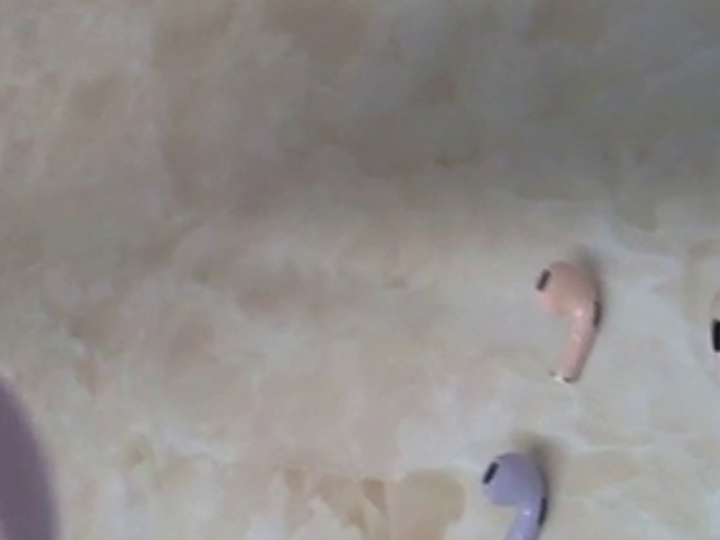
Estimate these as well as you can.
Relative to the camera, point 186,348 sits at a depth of 41 cm.
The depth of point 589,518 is 27 cm.
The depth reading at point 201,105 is 47 cm.
